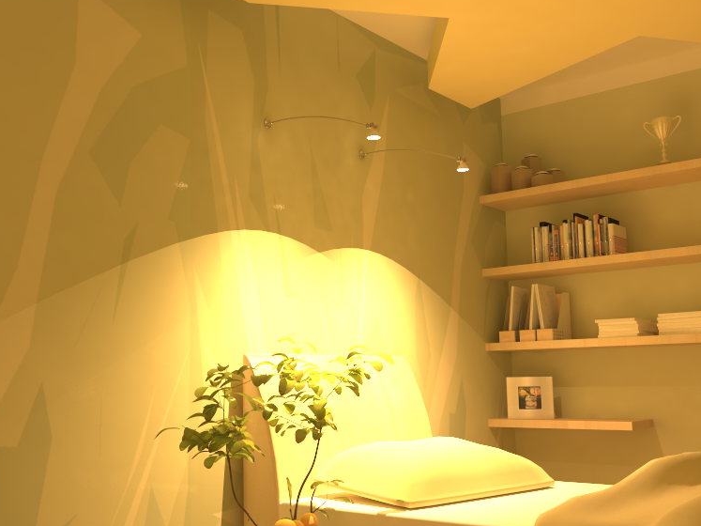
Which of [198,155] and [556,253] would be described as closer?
[198,155]

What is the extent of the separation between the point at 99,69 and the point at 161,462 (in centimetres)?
129

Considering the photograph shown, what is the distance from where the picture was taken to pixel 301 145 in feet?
11.2

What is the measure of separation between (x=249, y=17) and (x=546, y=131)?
6.91ft

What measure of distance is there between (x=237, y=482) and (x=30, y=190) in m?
1.25

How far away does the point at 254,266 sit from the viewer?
3.12 m

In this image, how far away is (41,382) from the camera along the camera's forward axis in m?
2.36

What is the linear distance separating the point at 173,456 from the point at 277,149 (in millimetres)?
1271

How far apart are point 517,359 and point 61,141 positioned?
117 inches

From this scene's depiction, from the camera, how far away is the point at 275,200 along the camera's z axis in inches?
128

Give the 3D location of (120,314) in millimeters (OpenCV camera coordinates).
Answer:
(-731, 162, 2608)

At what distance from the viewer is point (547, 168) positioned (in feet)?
15.4

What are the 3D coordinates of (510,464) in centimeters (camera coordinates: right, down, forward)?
(57, 72, 299)

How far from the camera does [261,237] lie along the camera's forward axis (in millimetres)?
3169

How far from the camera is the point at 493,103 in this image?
484cm

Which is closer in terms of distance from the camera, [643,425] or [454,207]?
[643,425]

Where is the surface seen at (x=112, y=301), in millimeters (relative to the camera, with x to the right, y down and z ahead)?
(-751, 120, 2585)

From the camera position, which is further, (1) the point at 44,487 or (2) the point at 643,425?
(2) the point at 643,425

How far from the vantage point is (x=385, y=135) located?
154 inches

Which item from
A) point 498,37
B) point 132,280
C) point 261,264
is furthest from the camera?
point 498,37

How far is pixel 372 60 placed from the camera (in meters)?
3.90

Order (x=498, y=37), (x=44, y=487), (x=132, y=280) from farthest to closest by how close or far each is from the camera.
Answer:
(x=498, y=37) → (x=132, y=280) → (x=44, y=487)

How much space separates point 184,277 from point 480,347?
6.80 feet
